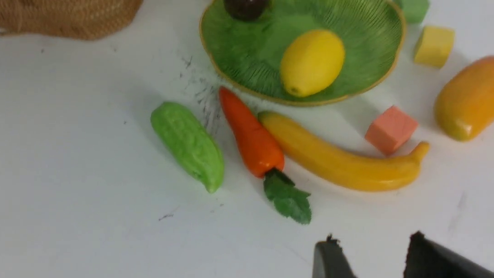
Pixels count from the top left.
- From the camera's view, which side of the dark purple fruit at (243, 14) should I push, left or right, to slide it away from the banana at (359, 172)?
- Right.
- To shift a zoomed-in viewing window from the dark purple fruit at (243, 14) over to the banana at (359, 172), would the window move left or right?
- Right.
